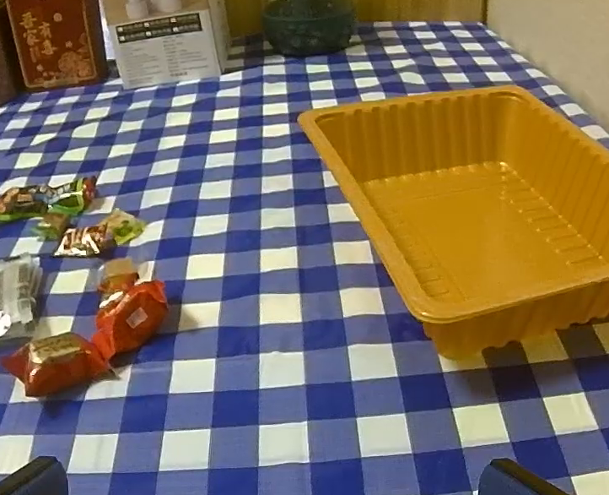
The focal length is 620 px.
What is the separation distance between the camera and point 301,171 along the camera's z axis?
1.835 feet

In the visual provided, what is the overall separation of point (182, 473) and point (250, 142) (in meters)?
0.377

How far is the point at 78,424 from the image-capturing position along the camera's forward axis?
34.2 cm

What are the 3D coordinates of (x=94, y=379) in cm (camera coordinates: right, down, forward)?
(-13.1, 8.1, 37.2)

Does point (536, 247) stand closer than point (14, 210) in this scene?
Yes

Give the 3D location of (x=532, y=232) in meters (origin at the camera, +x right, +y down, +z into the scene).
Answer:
(0.175, -0.014, 0.464)

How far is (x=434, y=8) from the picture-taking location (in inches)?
35.04

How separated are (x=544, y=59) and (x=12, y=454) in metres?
0.717

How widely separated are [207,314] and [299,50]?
1.596 feet

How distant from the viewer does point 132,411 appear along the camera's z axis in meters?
0.349

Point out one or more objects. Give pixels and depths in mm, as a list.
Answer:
- orange plastic tray (596, 302): 356 mm

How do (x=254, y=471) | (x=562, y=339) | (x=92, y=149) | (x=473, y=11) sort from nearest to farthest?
(x=254, y=471) → (x=562, y=339) → (x=92, y=149) → (x=473, y=11)

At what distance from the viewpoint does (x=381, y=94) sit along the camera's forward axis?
27.17 inches

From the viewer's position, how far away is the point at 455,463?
306 mm

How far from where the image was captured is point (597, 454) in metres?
0.299

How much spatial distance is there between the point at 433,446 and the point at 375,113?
29.5 centimetres

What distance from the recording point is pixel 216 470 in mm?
313

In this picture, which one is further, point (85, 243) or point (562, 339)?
point (85, 243)
